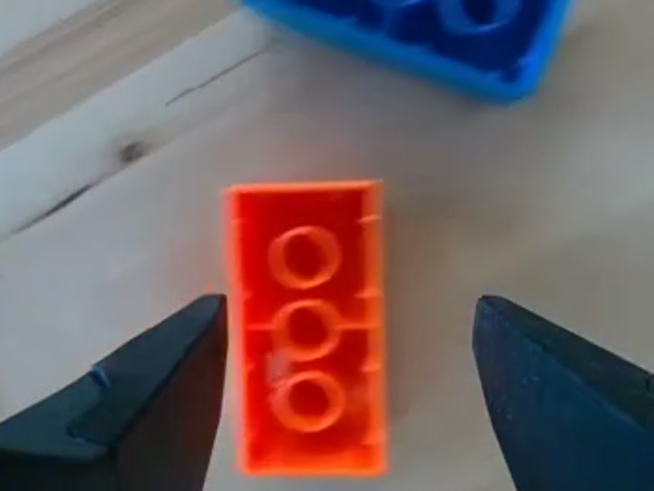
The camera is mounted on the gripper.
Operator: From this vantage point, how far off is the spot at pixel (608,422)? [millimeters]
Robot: Around 70 mm.
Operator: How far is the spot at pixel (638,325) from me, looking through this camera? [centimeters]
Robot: Maybe 14.3 cm.
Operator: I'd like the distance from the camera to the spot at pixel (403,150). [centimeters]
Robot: Maybe 14.5 cm.
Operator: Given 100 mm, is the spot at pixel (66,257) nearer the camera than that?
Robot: No.
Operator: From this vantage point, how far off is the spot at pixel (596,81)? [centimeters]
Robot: The camera is 13.8 cm from the spot at pixel (596,81).
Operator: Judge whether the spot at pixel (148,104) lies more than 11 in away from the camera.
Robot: No.
